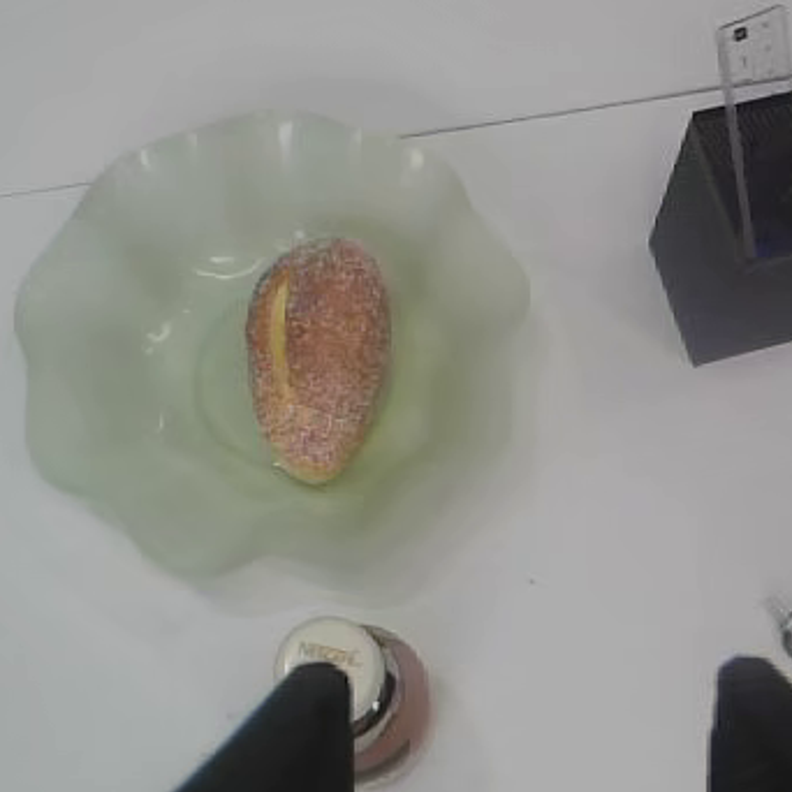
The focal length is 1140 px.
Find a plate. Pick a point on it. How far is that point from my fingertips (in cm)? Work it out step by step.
Where the fingertips would meet: pixel (534, 742), depth ≈ 12.0 cm
Plate: pixel (133, 304), depth ≈ 53.0 cm
Ahead = object depth - fingertip depth = 53.0 - 12.0 = 41.0 cm
Right of the fingertips ≈ -17.9 cm
Down from the fingertips ≈ -9.6 cm
Distance = √(ahead² + right² + down²) = √(41.0² + (-17.9)² + (-9.6)²) = 45.8 cm
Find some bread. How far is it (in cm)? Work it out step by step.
Position in the image: (318, 311)
Edge pixels: (313, 242), (325, 483)
Apparent size = √((325 - 313)² + (483 - 242)²) = 241 px
True size ≈ 10.7 cm
Depth = focal length × true size / apparent size = 1140 × 10.7 / 241 = 50.6 cm
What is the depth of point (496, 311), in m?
0.513
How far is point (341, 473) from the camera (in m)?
0.510
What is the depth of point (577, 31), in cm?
61.7
